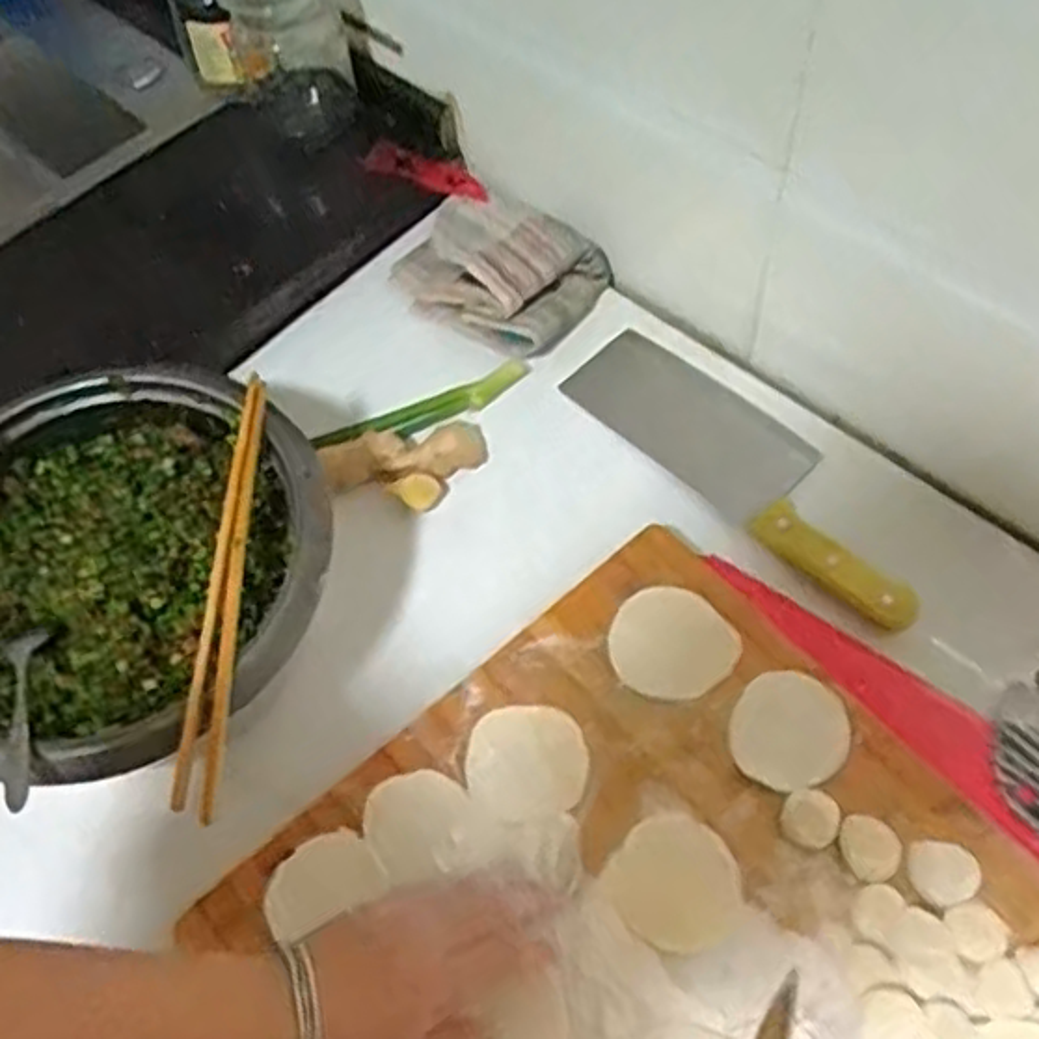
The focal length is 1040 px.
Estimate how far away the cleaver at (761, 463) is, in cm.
69.8
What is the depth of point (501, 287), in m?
0.764
